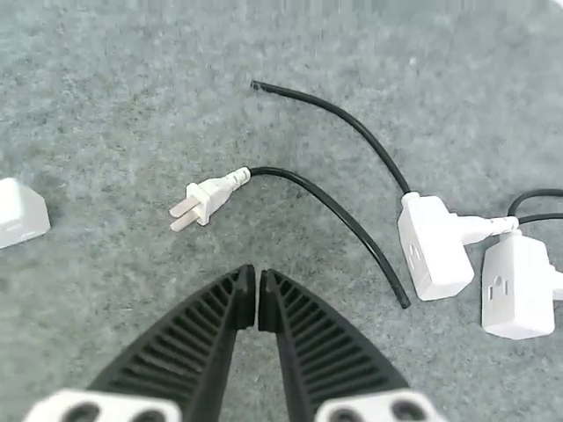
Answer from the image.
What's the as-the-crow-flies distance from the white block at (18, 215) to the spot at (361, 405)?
17.3 centimeters
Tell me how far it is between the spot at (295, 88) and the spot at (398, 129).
7.4 centimeters
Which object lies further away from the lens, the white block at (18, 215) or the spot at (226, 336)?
The white block at (18, 215)
